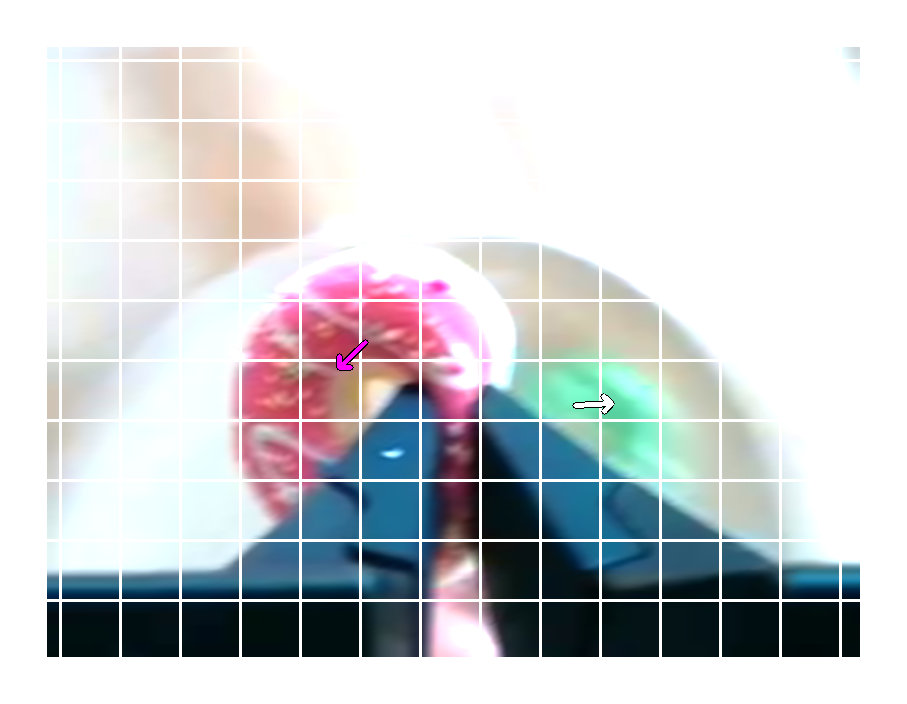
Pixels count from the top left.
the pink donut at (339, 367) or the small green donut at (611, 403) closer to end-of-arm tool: pink donut
